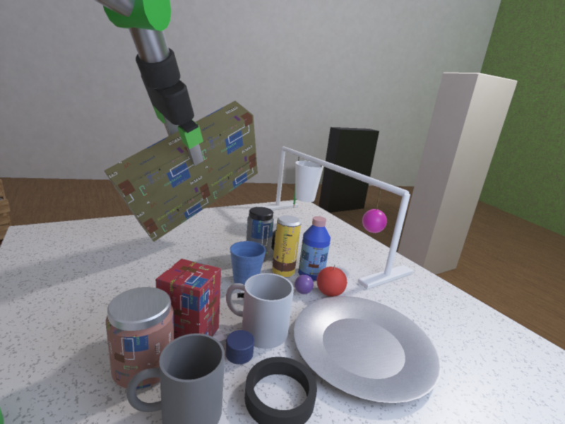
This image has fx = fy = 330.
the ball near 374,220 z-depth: 76.3 centimetres
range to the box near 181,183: 67.4 centimetres
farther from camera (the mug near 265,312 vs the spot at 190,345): The mug near 265,312
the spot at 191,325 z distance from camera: 48.7 centimetres
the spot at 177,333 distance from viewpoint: 50.1 centimetres
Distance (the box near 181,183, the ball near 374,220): 43.8 centimetres
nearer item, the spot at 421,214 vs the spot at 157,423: The spot at 157,423
